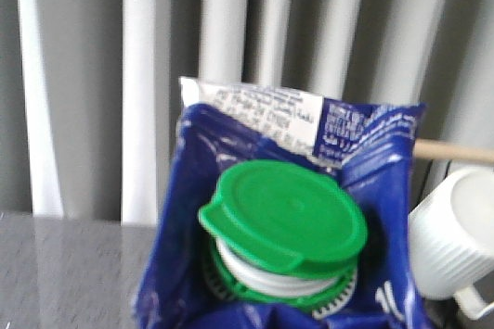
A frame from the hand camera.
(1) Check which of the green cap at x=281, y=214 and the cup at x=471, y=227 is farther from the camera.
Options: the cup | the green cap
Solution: the cup
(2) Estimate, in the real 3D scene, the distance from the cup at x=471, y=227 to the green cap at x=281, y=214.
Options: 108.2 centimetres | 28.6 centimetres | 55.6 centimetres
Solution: 28.6 centimetres
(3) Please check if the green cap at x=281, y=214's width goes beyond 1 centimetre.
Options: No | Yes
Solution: Yes
